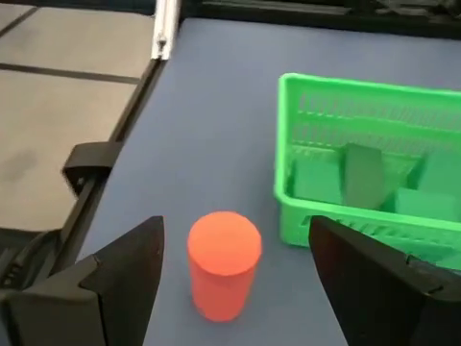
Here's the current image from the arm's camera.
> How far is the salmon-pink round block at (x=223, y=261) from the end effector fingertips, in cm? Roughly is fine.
2
